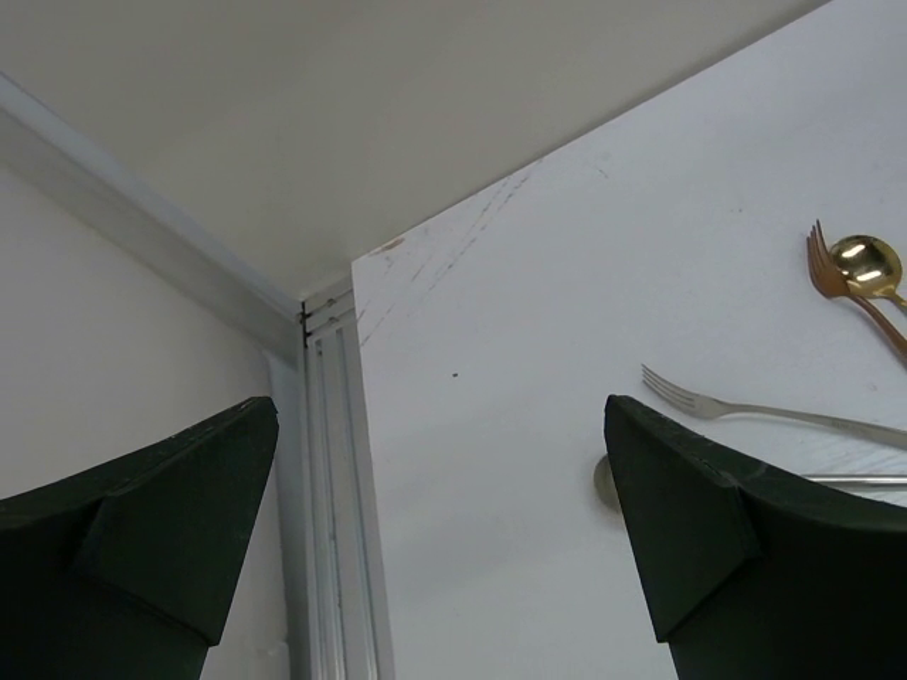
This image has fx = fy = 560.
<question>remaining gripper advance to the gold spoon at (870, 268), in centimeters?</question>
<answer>18.8 cm ahead.</answer>
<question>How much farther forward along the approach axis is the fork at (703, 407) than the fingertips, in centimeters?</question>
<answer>The fork at (703, 407) is 12.8 cm ahead.</answer>
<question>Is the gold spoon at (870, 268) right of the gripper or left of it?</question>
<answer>Right, as far as I can tell.</answer>
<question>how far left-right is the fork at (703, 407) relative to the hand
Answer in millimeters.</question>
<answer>178 mm to the right, approximately.</answer>
